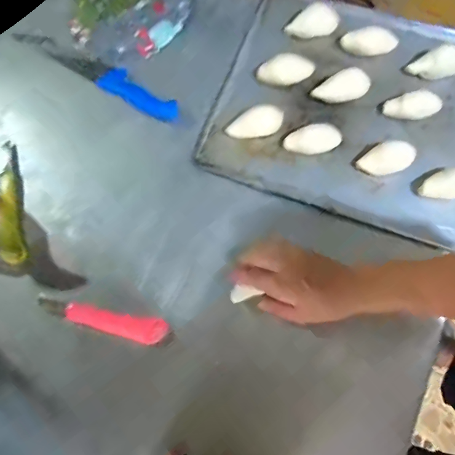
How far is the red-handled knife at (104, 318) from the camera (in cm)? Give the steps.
Opposite edges: (41, 306), (172, 332)
Physical span parallel to the image plane ≈ 18.0 cm
Span in the image = √((172 - 41)² + (332 - 306)²) = 134 px
Focal length ≈ 390 px
Depth = focal length × physical span / span in the image = 390 × 18.0 / 134 = 52.4 cm
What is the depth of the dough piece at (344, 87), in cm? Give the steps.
Opposite edges: (317, 99), (364, 71)
Physical span parallel to the image plane ≈ 7.9 cm
Span in the image = √((364 - 317)² + (99 - 71)²) = 55 px
Depth = focal length × physical span / span in the image = 390 × 7.9 / 55 = 56.0 cm
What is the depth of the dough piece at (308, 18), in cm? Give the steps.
Opposite edges: (285, 26), (337, 25)
Physical span parallel to the image plane ≈ 8.0 cm
Span in the image = √((337 - 285)² + (26 - 25)²) = 52 px
Depth = focal length × physical span / span in the image = 390 × 8.0 / 52 = 60.0 cm
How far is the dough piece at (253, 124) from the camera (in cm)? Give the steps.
Opposite edges: (224, 128), (282, 122)
Physical span parallel to the image plane ≈ 8.4 cm
Span in the image = √((282 - 224)² + (128 - 122)²) = 58 px
Depth = focal length × physical span / span in the image = 390 × 8.4 / 58 = 56.5 cm
